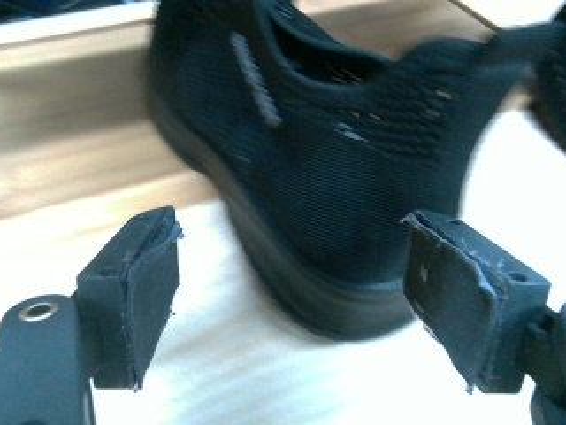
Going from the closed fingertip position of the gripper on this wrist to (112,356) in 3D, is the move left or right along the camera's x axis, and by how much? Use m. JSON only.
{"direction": "left", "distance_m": 0.033}

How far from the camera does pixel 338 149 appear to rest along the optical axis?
0.463ft

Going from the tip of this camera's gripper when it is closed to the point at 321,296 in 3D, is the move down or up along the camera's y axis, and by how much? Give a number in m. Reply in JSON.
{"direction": "down", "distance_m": 0.029}

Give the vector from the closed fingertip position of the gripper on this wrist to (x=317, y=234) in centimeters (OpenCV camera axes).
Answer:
(1.2, 0.1, 4.2)

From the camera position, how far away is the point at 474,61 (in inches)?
4.20

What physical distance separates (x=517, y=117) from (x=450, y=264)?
27.3cm

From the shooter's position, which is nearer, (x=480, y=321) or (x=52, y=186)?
(x=480, y=321)

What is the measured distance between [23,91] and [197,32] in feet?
0.547

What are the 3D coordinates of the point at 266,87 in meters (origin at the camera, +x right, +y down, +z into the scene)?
(-0.007, -0.052, 0.160)

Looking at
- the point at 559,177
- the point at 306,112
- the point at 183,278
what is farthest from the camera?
the point at 559,177

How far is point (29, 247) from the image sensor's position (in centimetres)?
19.5

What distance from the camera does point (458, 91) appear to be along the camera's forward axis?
0.369ft

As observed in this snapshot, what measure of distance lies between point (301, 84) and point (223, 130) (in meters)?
0.058

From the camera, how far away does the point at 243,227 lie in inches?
7.98

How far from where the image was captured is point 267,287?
199mm

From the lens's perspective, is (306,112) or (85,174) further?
(85,174)

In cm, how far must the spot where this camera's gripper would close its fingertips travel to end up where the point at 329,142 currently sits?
4.7

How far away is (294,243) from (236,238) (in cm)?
6.1

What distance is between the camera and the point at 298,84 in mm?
146

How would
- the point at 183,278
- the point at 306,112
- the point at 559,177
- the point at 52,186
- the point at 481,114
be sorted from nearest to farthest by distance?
1. the point at 481,114
2. the point at 306,112
3. the point at 183,278
4. the point at 52,186
5. the point at 559,177

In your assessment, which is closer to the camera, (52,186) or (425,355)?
(425,355)

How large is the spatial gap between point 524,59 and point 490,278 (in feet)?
0.221

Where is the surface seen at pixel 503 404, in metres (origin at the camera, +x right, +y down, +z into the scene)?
(0.099, 0.087, 0.180)

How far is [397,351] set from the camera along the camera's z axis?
0.619 feet

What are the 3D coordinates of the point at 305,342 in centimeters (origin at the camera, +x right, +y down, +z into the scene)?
(1.0, 6.3, 18.6)

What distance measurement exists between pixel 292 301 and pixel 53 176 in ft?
0.535

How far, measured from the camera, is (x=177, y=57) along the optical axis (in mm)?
206
